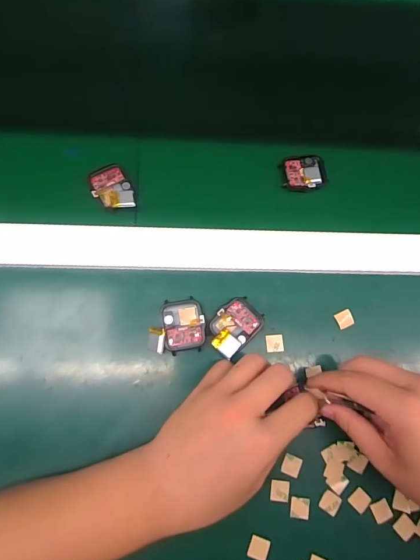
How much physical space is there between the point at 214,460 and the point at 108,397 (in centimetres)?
11.7

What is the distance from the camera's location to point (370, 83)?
0.633 meters

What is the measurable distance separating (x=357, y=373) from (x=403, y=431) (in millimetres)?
48

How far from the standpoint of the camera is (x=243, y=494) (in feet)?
0.806

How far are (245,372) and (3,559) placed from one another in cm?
19.5

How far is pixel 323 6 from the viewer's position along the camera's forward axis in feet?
1.910

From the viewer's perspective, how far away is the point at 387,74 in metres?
0.623

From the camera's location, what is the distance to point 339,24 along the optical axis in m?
0.593

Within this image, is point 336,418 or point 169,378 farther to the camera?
point 169,378

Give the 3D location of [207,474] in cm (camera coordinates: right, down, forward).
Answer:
(-0.1, 12.9, 23.7)

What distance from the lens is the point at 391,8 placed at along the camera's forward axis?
22.30 inches

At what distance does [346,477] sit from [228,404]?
144mm

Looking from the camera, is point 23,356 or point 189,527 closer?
point 189,527

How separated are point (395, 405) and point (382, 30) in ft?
2.065

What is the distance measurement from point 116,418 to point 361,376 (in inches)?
8.06

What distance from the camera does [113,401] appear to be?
0.311 m

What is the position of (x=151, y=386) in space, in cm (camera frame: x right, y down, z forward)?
(-5.1, 9.4, 31.5)

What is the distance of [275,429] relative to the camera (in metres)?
0.246

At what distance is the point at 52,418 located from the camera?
12.07 inches

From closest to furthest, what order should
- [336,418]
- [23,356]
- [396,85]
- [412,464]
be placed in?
[412,464]
[336,418]
[23,356]
[396,85]

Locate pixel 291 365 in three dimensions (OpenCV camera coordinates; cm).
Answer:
(7.4, 7.8, 32.4)

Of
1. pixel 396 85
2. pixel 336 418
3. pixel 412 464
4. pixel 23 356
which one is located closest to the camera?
pixel 412 464
